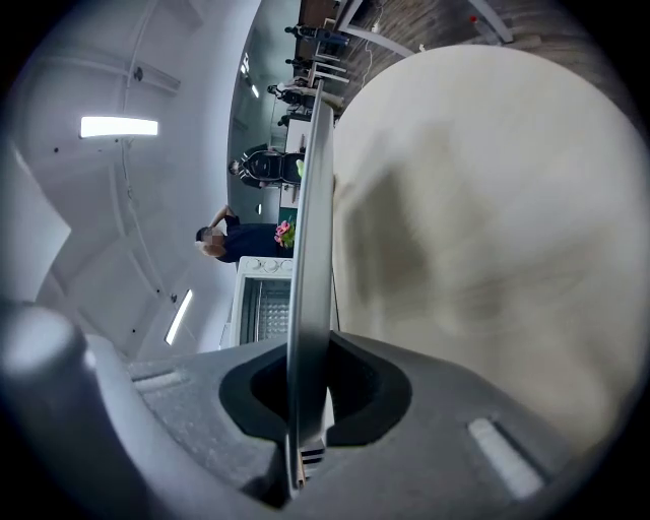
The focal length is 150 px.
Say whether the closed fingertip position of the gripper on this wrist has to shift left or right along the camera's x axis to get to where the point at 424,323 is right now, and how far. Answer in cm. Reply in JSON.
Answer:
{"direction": "right", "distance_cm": 9.0}

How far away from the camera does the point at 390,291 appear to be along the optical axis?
153 millimetres

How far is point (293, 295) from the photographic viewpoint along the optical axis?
7.7 centimetres

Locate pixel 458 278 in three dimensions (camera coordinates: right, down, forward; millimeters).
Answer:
(92, 14, 83)

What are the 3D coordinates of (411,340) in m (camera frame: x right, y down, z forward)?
(0.079, 0.074, 0.115)

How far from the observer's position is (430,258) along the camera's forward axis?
0.108 meters

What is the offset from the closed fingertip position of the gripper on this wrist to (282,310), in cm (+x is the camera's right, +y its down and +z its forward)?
(-18.9, 20.9, 62.3)

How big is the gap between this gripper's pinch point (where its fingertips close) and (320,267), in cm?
5.3

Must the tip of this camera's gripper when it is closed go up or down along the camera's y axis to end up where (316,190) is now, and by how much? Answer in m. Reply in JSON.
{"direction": "up", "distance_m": 0.095}

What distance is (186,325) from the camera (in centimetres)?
297.1

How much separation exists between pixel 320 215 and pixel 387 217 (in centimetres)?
10.8

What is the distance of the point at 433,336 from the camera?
3.74 inches

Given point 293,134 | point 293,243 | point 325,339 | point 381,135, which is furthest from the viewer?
point 293,134

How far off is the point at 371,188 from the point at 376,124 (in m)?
0.098

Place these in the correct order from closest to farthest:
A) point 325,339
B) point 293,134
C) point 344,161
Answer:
point 325,339
point 344,161
point 293,134

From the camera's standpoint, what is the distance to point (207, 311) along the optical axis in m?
3.845

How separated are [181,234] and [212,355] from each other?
4.390 meters

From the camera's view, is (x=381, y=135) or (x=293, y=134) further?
(x=293, y=134)

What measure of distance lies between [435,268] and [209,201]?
387.0 centimetres

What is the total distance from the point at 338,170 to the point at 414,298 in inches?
12.63

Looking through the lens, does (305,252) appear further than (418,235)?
No

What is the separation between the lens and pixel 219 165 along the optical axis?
2448 millimetres

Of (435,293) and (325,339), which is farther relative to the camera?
(435,293)

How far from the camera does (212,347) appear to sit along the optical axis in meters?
3.121

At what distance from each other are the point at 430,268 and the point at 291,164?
5.220 feet

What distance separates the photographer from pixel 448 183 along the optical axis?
88mm

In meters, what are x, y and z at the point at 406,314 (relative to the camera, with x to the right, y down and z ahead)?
(0.078, 0.052, 0.127)
